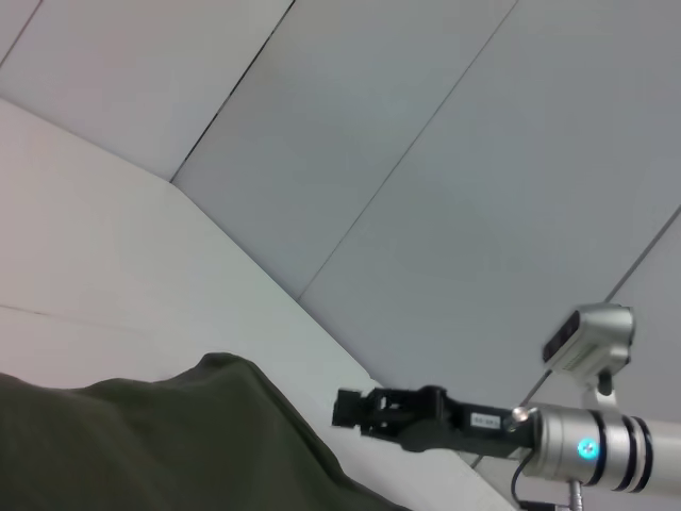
Work out how far the spot located at <161, 446> is from the camera's viewpoint. In mm, please. No need to be exact. Answer in JSON.
Answer: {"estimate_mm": 414}
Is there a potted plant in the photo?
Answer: No, there is no potted plant in the photo.
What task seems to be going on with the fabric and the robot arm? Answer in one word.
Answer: Folding
Taking the point at <251, 314> as the closer one, how much farther is the point at <426, 55> (mm)? No need to be exact. Answer in JSON.
Answer: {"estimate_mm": 199}
Kindly provide the distance between the point at <640, 36> and the spot located at <161, 446>. In mm, please. No need to be exact. Answer in JSON.
Answer: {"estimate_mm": 812}
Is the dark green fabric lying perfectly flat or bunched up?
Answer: The dark green fabric is bunched up.
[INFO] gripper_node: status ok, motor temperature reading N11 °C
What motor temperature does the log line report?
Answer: The log line reports a motor temperature of N11 °C.
Depth order question: does the point at <640, 36> come after the point at <287, 253> going away from the camera? Answer in JSON.
Answer: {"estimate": false}
